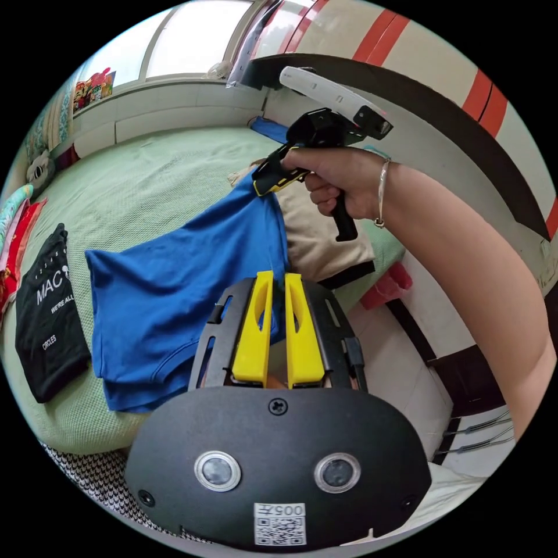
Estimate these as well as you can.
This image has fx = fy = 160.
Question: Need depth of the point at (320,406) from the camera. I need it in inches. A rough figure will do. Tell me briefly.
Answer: The z-distance from the camera to the point at (320,406) is 2 inches.

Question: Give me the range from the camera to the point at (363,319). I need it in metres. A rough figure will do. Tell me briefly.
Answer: From where the picture was taken, the point at (363,319) is about 1.04 metres away.

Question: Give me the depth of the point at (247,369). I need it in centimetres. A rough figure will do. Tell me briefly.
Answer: Along the camera's viewing axis, the point at (247,369) is 6 centimetres out.

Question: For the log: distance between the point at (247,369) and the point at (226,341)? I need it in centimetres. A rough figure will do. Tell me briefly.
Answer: distance from the point at (247,369) to the point at (226,341) is roughly 2 centimetres

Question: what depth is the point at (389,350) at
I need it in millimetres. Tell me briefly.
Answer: Measured from the camera, the point at (389,350) is 983 millimetres away.

